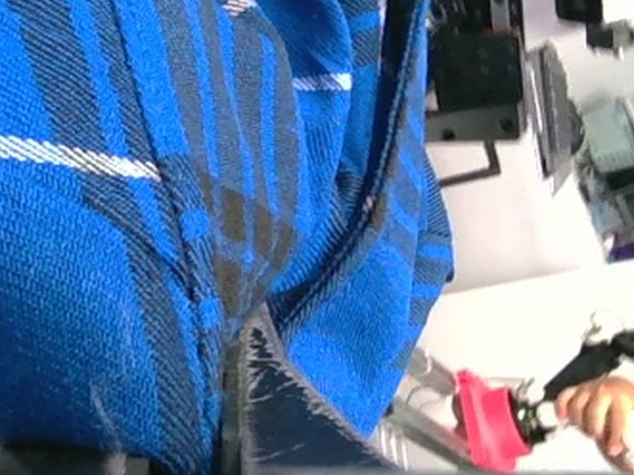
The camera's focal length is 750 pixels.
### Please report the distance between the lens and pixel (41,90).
The range from the camera to pixel (41,90) is 7.4 centimetres.

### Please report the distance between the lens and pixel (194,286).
In this image, the depth of pixel (194,286) is roughly 8.4 centimetres.

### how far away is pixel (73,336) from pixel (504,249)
The direct distance between pixel (504,249) and pixel (73,336) works out to 279.6 centimetres.

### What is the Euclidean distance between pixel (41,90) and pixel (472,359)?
The straight-line distance between pixel (41,90) and pixel (472,359) is 264.1 centimetres.

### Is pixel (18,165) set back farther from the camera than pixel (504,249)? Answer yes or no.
No

